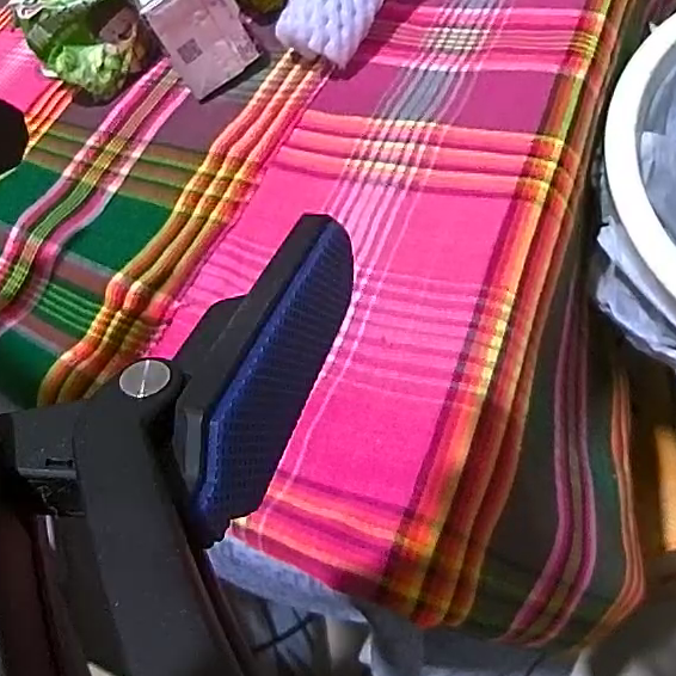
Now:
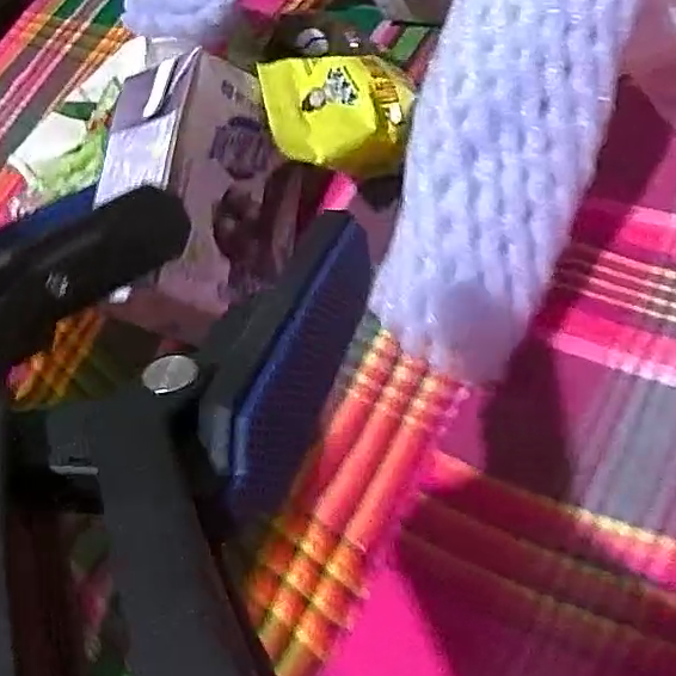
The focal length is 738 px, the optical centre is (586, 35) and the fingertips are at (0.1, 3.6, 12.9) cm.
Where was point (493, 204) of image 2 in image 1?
out of view
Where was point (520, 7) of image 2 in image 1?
out of view
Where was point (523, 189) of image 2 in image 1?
out of view
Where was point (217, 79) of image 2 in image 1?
out of view
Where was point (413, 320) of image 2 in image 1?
[304, 22]
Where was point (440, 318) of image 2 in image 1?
[317, 22]
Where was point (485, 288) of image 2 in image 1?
[341, 13]
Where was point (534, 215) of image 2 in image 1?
out of view
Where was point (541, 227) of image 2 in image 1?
out of view
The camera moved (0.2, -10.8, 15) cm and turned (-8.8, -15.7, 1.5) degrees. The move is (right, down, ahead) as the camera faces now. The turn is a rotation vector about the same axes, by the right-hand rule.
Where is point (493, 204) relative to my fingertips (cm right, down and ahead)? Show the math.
In image 1: out of view, so can't triangulate
Depth by eye ≈ 15.2 cm
Right of the camera = (x - centre x) × depth / focal length = (493 - 586) × 15.2 / 738 = -1.9 cm
Down from the camera = (y - centre y) × depth / focal length = (204 - 35) × 15.2 / 738 = 3.5 cm
From the fingertips = (right, down, depth) - fingertips = (-1.9, 3.5, 15.2) - (0.1, 3.6, 12.9) = (-2.0, -0.1, 2.3) cm
Is that point where the fingertips would close? no
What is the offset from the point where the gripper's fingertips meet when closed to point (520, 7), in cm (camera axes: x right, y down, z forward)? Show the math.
In image 1: out of view, so can't triangulate
Depth by eye ≈ 15.9 cm
Right of the camera = (x - centre x) × depth / focal length = (520 - 586) × 15.9 / 738 = -1.4 cm
Down from the camera = (y - centre y) × depth / focal length = (7 - 35) × 15.9 / 738 = -0.6 cm
From the fingertips = (right, down, depth) - fingertips = (-1.4, -0.6, 15.9) - (0.1, 3.6, 12.9) = (-1.5, -4.2, 3.0) cm
Is that point where the fingertips would close? no
